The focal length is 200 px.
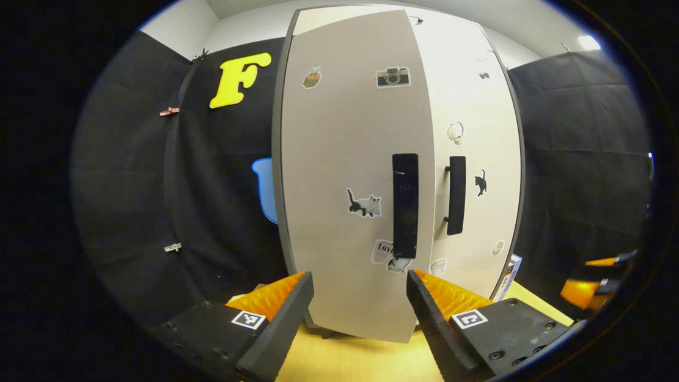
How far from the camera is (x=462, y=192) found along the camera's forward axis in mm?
224

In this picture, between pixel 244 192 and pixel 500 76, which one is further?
pixel 244 192

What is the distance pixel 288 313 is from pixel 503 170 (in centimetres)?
38.7

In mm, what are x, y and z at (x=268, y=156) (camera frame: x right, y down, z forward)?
(-279, -150, 718)

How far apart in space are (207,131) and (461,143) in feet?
2.983

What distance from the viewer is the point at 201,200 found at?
2.311 ft

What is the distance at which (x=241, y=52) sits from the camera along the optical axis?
633mm

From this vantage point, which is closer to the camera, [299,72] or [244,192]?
[299,72]

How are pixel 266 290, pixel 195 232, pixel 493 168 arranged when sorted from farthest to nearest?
pixel 195 232 > pixel 493 168 > pixel 266 290

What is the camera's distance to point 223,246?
2.435 ft

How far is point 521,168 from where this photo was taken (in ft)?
0.865

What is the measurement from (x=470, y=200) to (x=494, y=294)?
33.6 centimetres

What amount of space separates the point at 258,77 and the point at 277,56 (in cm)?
14.8

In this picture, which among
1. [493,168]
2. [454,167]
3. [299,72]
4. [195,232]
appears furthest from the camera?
[195,232]

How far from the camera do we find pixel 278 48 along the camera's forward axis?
653mm

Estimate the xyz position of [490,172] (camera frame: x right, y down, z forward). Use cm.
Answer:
(25.5, -3.2, 25.8)

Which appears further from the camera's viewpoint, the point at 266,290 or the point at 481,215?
the point at 481,215

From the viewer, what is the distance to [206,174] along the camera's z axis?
698 mm

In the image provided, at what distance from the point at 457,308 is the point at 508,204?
1.076 ft

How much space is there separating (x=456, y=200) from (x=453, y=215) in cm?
2.3

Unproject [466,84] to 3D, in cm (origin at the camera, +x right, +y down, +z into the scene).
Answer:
(21.2, -20.6, 23.4)

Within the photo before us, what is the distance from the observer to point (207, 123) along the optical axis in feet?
2.209

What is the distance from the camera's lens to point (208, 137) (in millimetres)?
682
